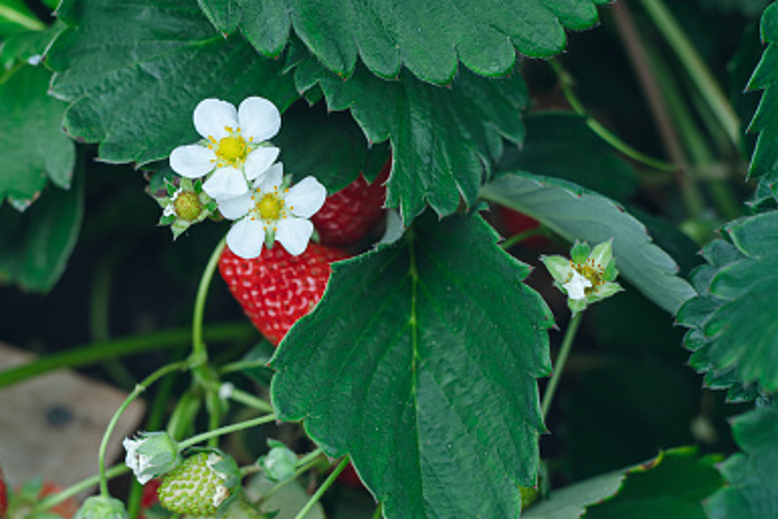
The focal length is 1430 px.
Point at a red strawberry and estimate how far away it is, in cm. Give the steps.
Pixel: (279, 285)
Endpoints: (235, 297), (348, 255)
Apparent span = √((348 - 235)² + (297 - 255)²) = 121 px
True span ≈ 2.8 cm
Depth = focal length × true span / apparent span = 1430 × 2.8 / 121 = 33.1 cm
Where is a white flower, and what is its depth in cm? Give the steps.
Pixel: (229, 144)
Endpoints: (186, 176), (271, 104)
Apparent span = √((271 - 186)² + (176 - 104)²) = 111 px
True span ≈ 2.5 cm
Depth = focal length × true span / apparent span = 1430 × 2.5 / 111 = 32.2 cm
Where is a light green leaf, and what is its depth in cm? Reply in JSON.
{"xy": [425, 378], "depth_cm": 32.6}
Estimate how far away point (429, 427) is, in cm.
32.3
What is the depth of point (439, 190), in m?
0.324
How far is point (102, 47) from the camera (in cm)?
33.0
